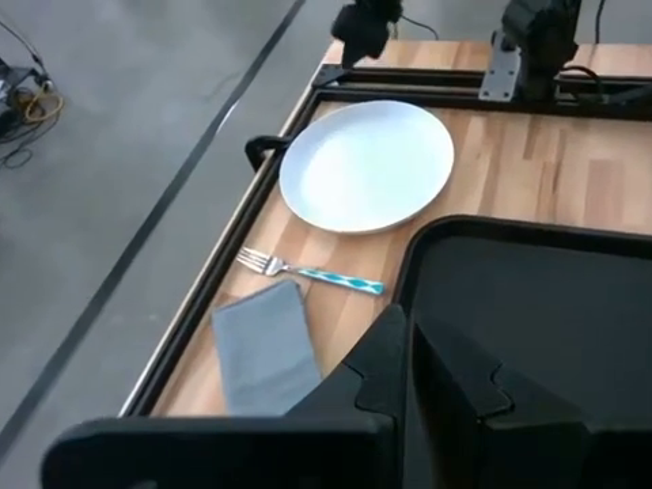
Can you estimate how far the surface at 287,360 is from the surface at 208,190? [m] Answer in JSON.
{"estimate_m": 1.829}
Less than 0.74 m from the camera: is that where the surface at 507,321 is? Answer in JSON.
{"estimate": true}
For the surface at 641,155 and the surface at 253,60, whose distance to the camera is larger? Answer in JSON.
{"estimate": "surface at 253,60"}
